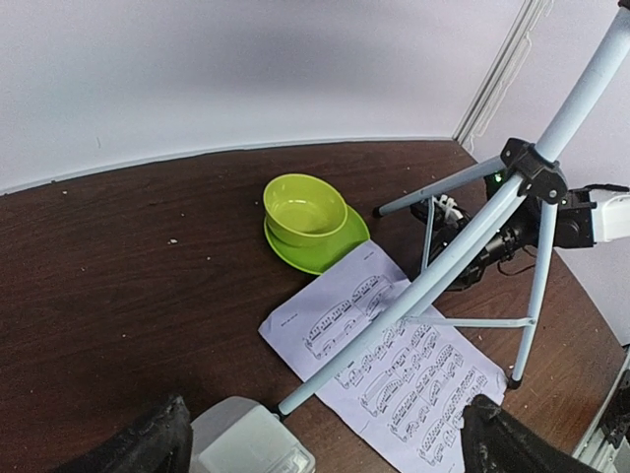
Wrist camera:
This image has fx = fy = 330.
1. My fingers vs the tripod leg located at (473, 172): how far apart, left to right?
13.9 cm to the right
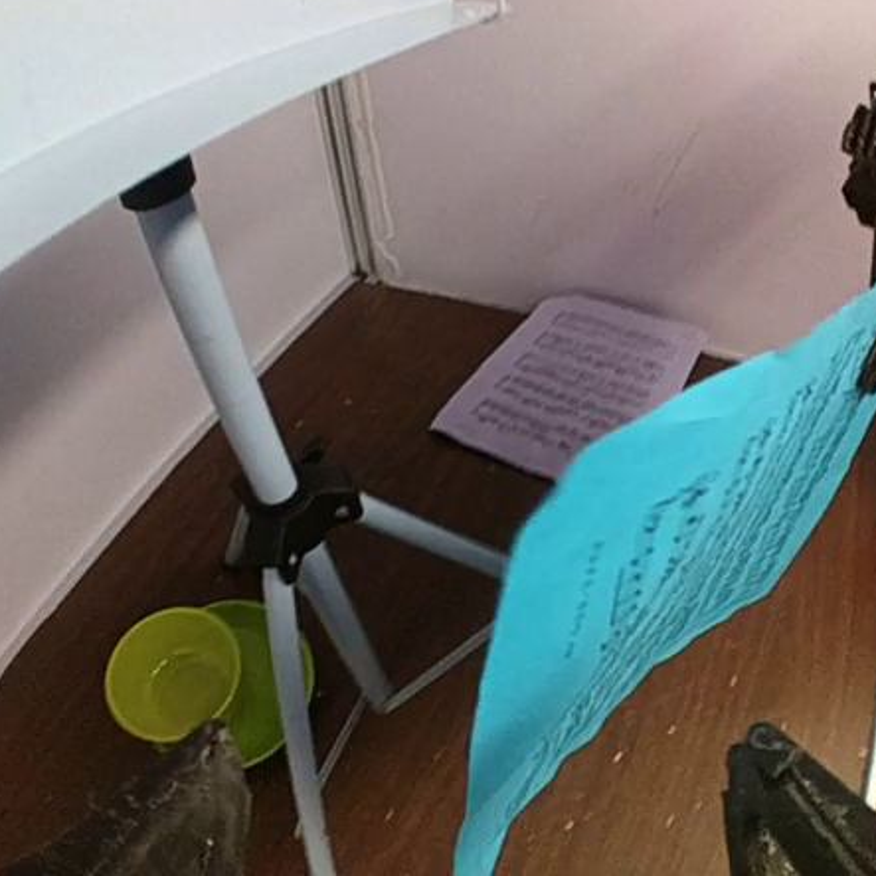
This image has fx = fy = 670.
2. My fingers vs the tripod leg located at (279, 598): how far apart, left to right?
8.8 cm to the left
